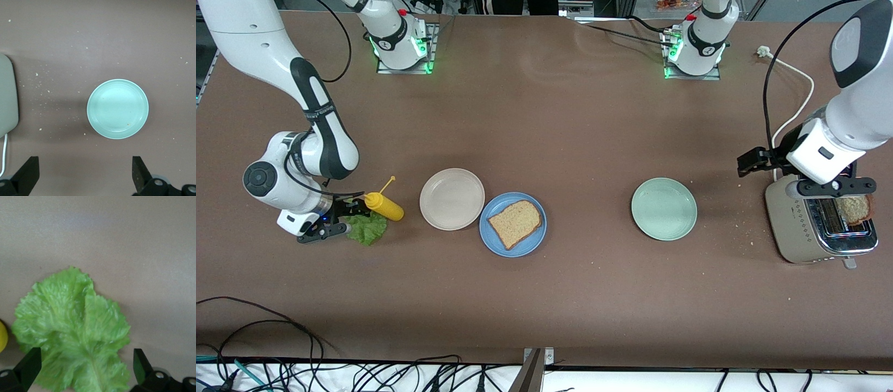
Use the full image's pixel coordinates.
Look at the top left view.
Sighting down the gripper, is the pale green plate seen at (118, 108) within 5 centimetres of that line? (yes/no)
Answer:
no
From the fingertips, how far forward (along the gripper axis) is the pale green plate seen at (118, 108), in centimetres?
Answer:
I'd say 36.3 centimetres.
